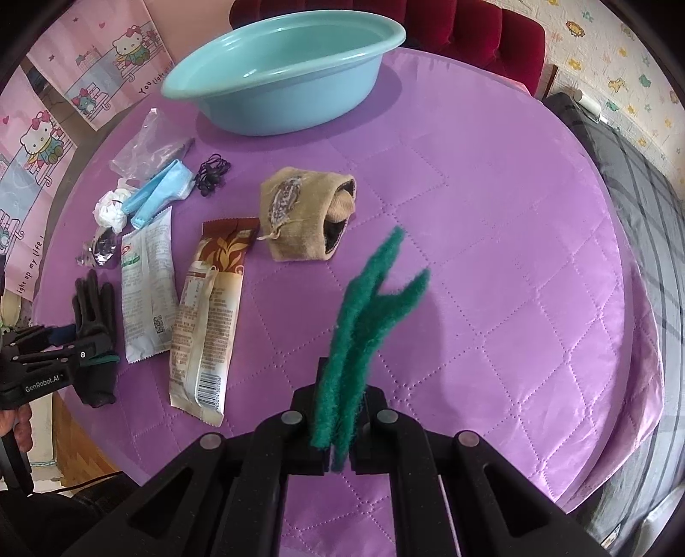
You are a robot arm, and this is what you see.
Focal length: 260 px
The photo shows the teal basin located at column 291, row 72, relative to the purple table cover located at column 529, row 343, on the left.
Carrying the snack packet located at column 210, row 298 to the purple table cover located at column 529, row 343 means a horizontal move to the right in the frame.
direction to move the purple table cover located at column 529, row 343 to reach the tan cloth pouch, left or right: left
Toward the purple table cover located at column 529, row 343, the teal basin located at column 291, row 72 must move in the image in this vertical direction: down.
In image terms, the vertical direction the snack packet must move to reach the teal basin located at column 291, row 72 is up.
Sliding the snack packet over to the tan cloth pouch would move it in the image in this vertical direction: up.
